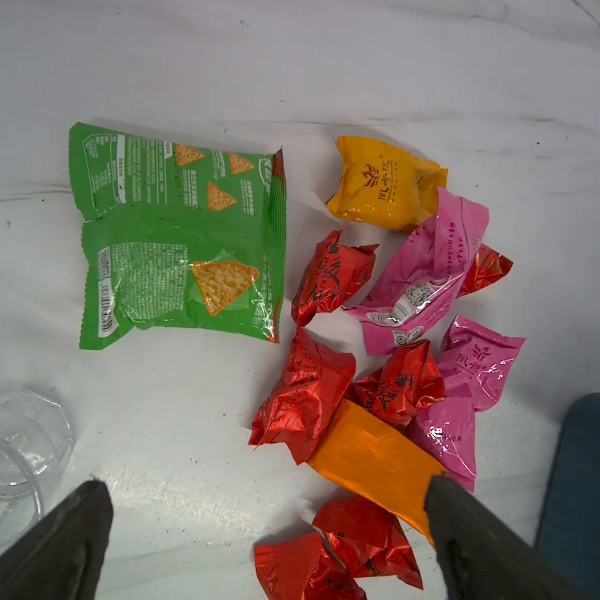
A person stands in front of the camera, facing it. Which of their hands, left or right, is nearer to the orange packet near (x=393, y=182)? left
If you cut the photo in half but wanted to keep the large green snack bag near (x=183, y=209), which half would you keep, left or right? left
